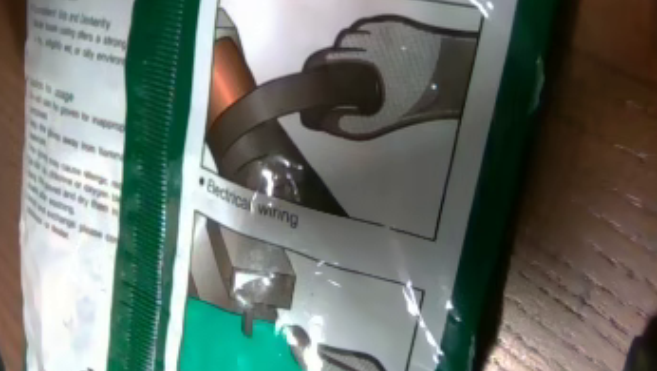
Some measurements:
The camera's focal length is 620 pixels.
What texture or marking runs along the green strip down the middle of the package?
Fine ridges
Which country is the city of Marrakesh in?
Morocco
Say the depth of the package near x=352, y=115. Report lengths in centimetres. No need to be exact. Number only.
11
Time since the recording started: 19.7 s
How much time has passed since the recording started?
19.7 seconds
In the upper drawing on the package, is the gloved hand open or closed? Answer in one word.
Closed
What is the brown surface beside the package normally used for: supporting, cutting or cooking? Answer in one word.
Supporting
